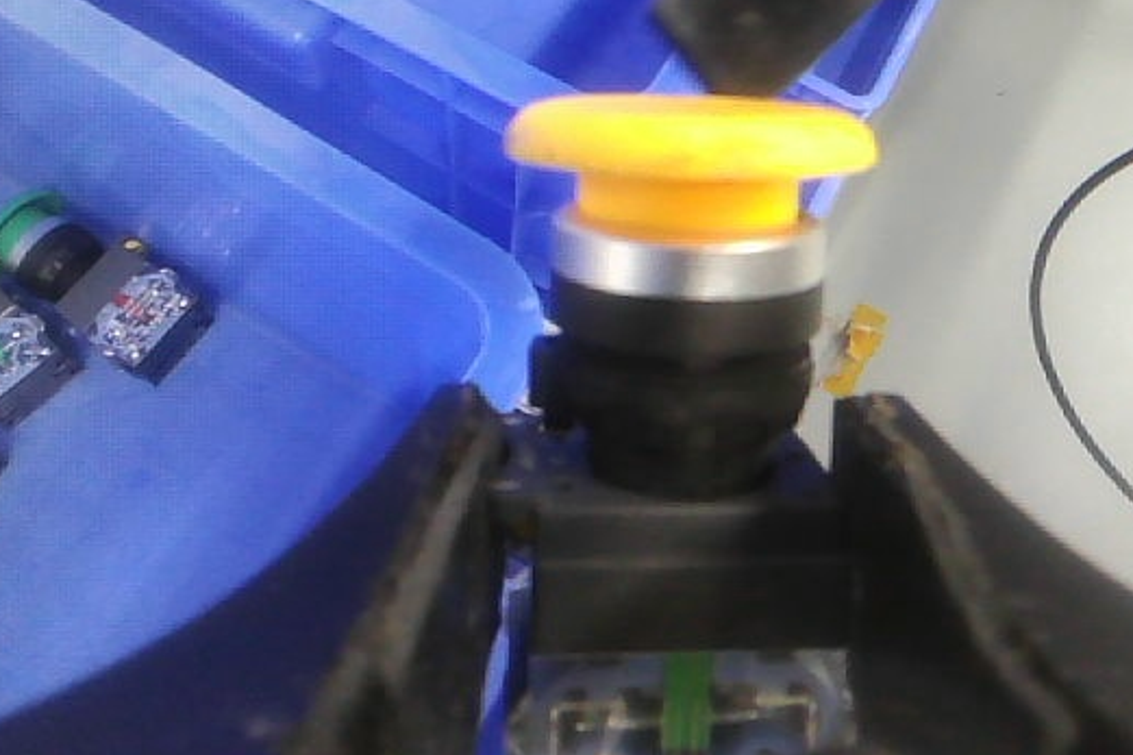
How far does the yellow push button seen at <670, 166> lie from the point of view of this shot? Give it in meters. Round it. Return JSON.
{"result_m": 0.09}

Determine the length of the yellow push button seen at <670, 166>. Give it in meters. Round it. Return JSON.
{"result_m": 0.03}

